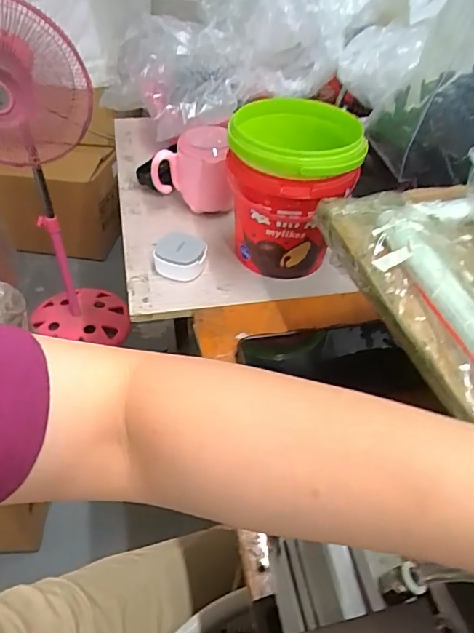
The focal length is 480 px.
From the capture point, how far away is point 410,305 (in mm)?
309

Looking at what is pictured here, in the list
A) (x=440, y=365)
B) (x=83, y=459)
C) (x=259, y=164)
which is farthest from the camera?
(x=259, y=164)

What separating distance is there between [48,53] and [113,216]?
76.5 centimetres

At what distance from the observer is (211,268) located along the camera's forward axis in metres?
0.55

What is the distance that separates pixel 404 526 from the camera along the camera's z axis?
0.521ft

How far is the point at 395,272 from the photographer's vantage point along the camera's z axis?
0.33 meters

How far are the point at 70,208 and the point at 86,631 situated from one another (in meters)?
1.45

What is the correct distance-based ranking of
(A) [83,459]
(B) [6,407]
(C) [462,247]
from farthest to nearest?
(C) [462,247], (A) [83,459], (B) [6,407]

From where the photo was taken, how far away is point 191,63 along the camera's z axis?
0.65m

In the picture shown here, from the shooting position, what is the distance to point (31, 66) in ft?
3.14

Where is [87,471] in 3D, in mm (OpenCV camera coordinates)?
(-63, 66, 202)

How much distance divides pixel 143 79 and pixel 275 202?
0.836 ft

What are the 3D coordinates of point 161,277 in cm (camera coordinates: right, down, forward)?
(-8.3, -4.3, 52.8)

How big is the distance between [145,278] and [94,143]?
1.15m

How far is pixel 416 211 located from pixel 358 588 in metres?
0.26

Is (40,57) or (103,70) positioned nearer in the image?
(40,57)

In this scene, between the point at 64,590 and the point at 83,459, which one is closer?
the point at 83,459

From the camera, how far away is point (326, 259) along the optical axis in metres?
0.56

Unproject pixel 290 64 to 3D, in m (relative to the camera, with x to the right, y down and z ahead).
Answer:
(0.080, -0.378, 0.713)

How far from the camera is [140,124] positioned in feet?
2.66

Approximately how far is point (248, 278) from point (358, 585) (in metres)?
0.35

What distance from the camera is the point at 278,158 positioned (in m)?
0.43

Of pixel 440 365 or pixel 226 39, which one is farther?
pixel 226 39
